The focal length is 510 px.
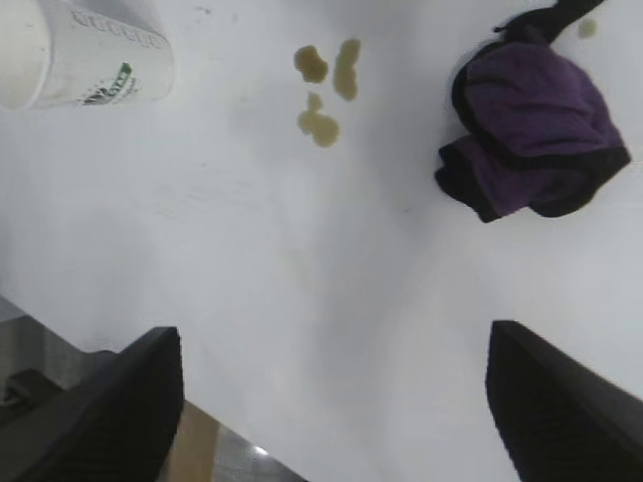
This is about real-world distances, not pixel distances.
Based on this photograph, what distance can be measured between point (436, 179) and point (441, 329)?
3.79 inches

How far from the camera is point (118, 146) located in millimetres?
472

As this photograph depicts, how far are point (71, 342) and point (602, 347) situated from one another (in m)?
0.497

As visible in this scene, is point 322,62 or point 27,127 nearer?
point 322,62

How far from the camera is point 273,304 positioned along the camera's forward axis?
0.397 m

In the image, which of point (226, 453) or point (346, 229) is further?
point (226, 453)

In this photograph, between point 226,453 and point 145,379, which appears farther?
point 226,453

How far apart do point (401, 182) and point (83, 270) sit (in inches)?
13.97

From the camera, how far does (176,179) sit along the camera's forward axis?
43.8cm

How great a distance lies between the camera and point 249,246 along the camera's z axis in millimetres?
403

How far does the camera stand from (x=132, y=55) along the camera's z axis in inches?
15.04

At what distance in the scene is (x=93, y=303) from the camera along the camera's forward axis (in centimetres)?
51.8

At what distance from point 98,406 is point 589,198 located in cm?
23.6

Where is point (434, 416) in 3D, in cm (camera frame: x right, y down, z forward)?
(7.1, 12.2, 33.7)

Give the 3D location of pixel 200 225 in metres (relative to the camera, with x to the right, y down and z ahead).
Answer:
(-0.103, -0.003, 0.429)

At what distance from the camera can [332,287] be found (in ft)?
1.205

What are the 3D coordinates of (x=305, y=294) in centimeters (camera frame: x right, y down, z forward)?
(-1.4, 4.8, 38.0)

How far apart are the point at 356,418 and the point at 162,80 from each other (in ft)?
0.984

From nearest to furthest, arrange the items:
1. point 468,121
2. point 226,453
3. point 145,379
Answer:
point 145,379
point 468,121
point 226,453

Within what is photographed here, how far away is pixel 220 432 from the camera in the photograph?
0.449 m

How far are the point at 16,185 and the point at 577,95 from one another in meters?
0.557

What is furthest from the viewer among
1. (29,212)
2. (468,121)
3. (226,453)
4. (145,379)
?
(29,212)

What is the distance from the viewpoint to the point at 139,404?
9.7cm
